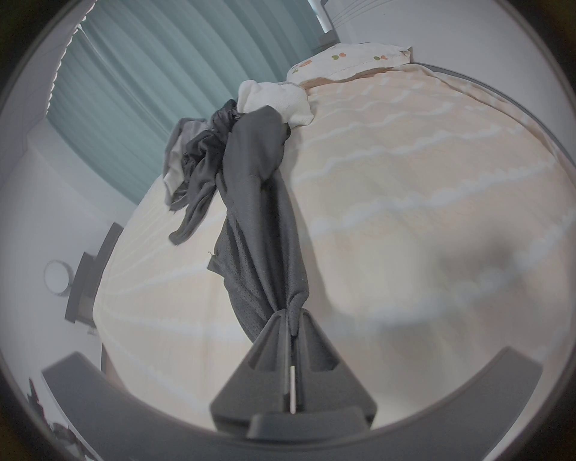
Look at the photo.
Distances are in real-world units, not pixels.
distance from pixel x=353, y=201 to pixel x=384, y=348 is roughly 112 millimetres
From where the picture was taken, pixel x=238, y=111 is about 277 millimetres away.
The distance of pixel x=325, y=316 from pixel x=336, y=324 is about 9 millimetres.
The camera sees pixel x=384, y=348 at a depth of 67 millimetres.
